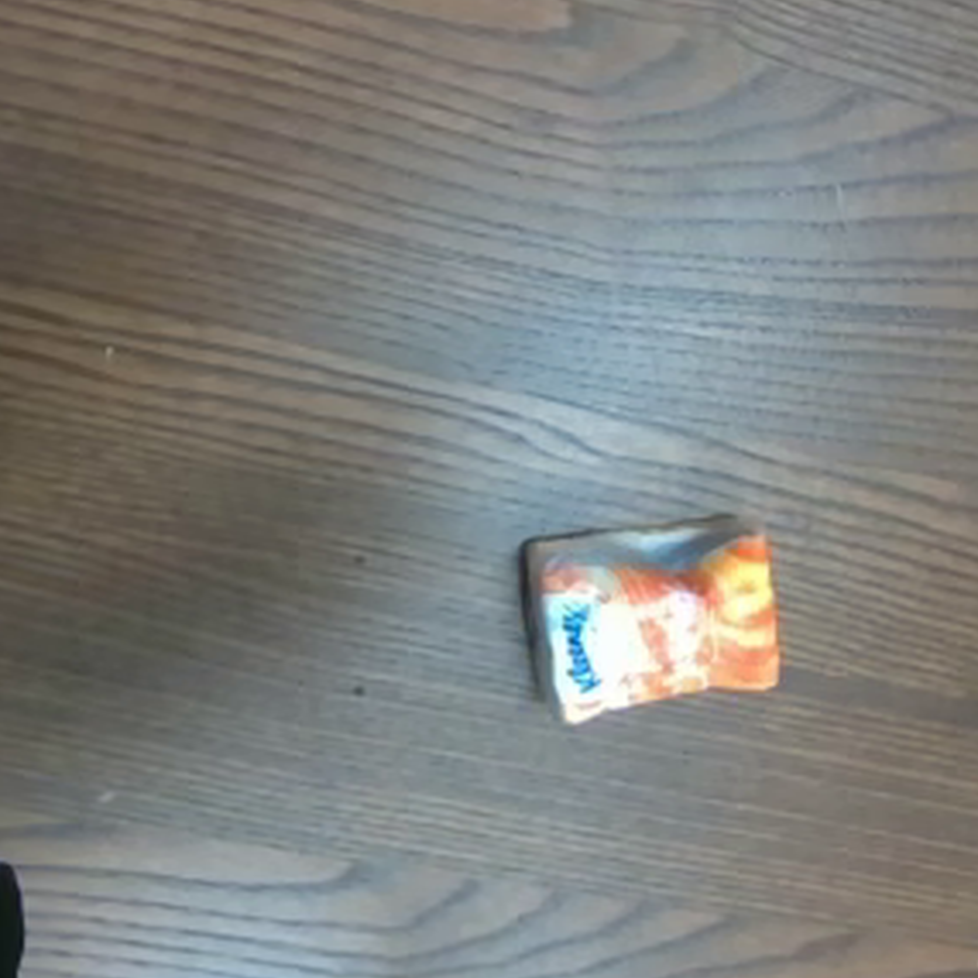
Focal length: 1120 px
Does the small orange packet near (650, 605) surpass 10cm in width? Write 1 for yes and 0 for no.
0
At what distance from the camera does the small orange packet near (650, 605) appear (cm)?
Looks like 34.1cm.
